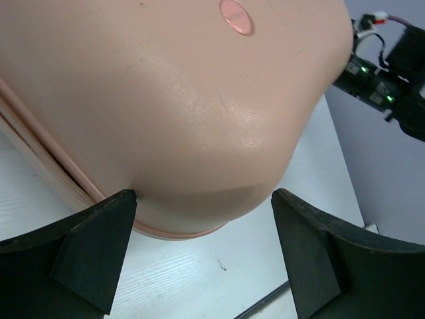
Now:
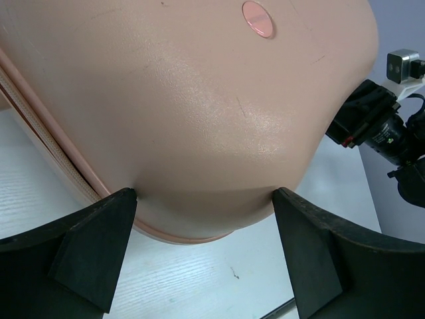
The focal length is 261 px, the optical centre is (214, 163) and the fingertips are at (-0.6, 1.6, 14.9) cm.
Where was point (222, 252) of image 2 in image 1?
[209, 246]
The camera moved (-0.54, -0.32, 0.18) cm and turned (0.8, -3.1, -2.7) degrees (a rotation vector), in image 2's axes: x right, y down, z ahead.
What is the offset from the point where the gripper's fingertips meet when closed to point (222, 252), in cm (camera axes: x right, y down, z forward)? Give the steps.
Match in image 1: (209, 246)
Lens distortion: small
Corrected for the turn = (209, 246) rotated by (-0.8, 3.1, 2.7) degrees = (219, 250)
Parallax in x = 219 - 222 = -3 px, too small to triangulate
Estimated depth: about 37.1 cm
Right of the camera: about 1.2 cm
Down from the camera: about 12.8 cm
From the fingertips = (right, down, depth) - fingertips = (1.2, 12.8, 37.1) - (-0.6, 1.6, 14.9) = (1.8, 11.2, 22.2) cm
Between the fingers? no
